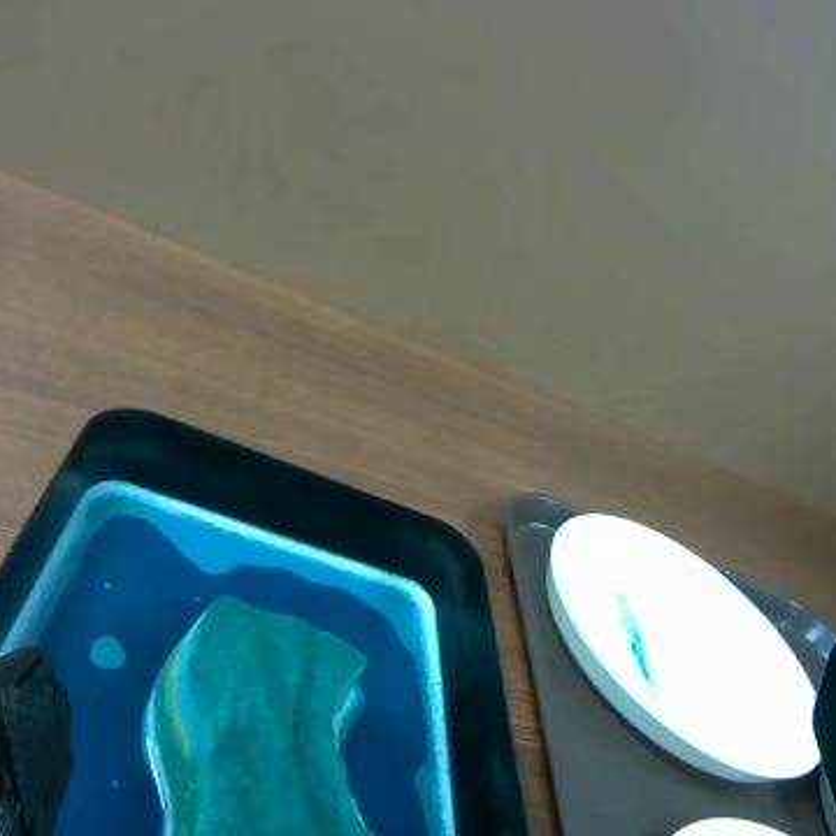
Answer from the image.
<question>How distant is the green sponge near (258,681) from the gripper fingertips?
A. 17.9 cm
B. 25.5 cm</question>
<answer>A.</answer>
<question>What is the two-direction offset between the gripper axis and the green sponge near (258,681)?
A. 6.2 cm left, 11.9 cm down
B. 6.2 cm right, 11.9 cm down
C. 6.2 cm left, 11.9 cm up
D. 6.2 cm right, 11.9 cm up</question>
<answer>A.</answer>
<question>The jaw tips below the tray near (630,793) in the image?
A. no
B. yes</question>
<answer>A.</answer>
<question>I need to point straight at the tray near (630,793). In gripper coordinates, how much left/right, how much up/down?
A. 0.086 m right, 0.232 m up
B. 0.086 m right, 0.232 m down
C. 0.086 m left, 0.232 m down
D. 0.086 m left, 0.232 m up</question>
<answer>B.</answer>
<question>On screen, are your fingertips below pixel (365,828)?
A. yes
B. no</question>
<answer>B.</answer>
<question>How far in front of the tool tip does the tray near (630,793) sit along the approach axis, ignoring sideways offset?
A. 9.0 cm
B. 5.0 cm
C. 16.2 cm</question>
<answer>C.</answer>
